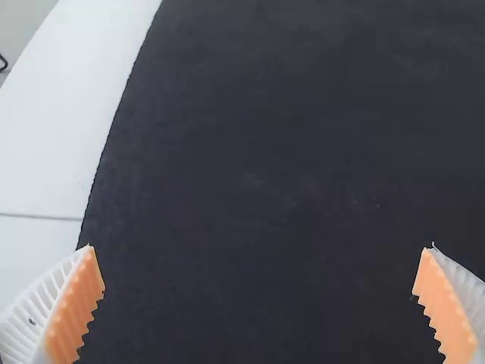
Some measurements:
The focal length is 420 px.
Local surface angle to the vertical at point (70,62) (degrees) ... 90
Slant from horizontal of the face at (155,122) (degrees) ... 1
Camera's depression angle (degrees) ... 54
